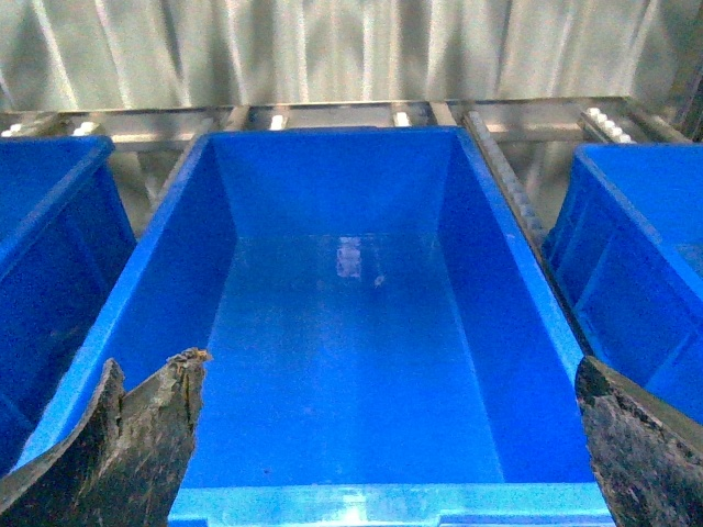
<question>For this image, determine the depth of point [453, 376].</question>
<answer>48.7 cm</answer>
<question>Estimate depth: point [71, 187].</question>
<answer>49.8 cm</answer>
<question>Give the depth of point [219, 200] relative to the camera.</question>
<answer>62.3 cm</answer>
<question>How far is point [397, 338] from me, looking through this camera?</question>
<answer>53.2 cm</answer>
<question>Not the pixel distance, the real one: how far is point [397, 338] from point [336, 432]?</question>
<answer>14.2 cm</answer>
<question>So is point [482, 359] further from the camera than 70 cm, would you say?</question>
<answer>no</answer>
